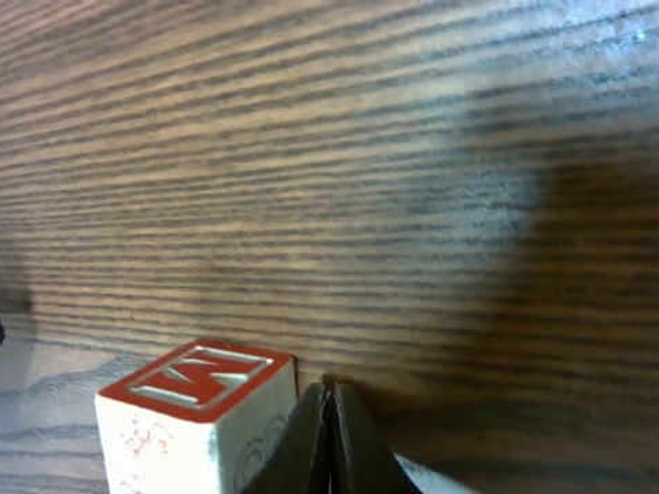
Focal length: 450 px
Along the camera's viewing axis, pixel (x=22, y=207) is 13.6 centimetres out.
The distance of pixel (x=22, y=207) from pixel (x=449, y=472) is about 14.0 centimetres.
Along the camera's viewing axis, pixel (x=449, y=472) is 8.9 centimetres out.
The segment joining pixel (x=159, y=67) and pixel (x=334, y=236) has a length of 5.8 centimetres.
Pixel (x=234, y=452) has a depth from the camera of 8.1 centimetres.
